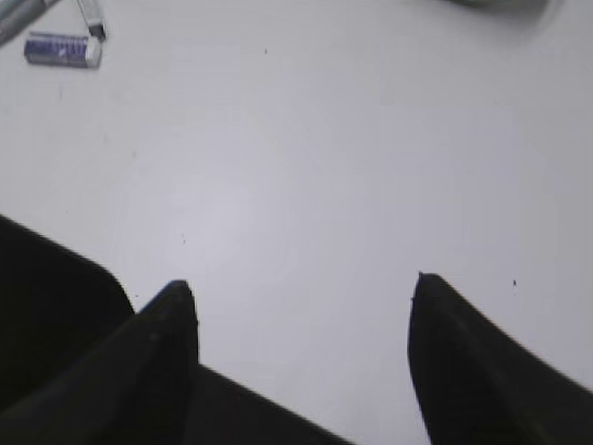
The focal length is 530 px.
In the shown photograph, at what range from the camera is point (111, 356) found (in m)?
0.086

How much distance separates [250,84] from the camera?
15.71 inches

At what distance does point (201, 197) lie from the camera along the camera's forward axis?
36.0 centimetres

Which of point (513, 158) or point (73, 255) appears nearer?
point (73, 255)

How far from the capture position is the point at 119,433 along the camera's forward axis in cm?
7.4

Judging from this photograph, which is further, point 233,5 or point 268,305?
point 233,5

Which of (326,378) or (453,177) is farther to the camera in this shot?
(453,177)

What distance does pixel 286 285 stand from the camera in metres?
0.341

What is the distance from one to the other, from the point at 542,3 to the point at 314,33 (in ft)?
0.672

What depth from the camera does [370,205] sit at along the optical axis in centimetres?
36.7

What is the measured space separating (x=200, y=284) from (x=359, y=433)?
0.129 meters

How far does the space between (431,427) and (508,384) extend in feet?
0.116

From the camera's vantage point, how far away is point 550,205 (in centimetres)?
37.8

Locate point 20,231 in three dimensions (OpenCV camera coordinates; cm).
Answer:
(-17.3, 0.5, 34.4)

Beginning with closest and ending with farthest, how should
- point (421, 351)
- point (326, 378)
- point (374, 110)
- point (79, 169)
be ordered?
point (421, 351) < point (326, 378) < point (79, 169) < point (374, 110)

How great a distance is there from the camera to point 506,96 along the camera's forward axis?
414 mm

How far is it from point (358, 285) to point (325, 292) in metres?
0.022

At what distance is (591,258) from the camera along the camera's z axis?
1.195 feet

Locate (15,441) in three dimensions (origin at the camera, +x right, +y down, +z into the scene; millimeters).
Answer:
(-33, 25, 65)

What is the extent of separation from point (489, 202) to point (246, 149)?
0.176 meters

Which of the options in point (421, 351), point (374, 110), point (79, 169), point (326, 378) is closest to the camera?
point (421, 351)

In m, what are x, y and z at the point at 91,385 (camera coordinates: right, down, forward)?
(-0.029, 0.023, 0.078)

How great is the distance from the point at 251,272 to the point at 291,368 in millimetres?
64
